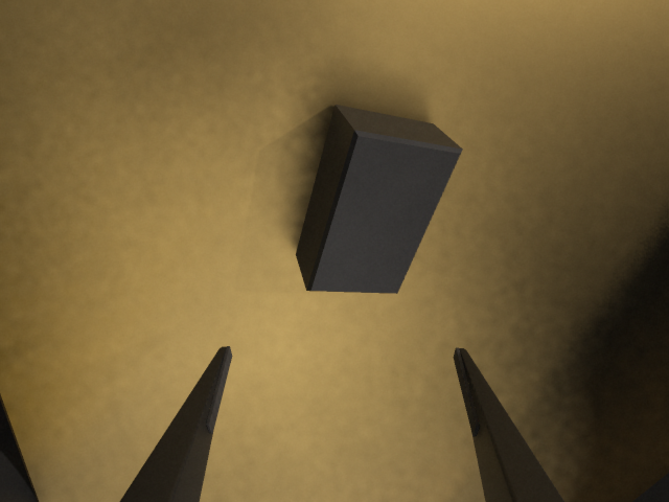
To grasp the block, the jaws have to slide right.
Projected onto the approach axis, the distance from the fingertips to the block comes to six centimetres.
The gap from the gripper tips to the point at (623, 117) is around nineteen centimetres.
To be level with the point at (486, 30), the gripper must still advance ten centimetres.
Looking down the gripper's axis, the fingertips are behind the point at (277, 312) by seven centimetres.
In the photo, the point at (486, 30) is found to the right of the gripper.
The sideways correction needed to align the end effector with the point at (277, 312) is three centimetres to the left.
